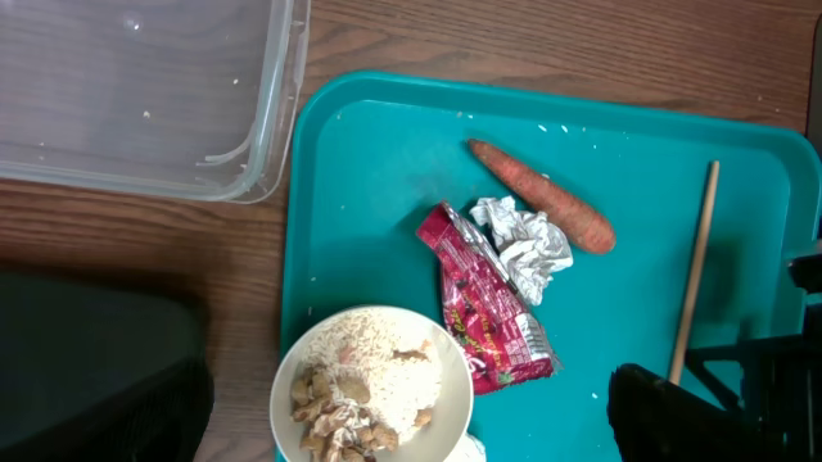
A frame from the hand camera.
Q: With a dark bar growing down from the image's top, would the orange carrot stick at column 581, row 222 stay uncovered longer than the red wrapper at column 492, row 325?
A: No
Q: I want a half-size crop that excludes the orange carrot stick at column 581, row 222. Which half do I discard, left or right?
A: Right
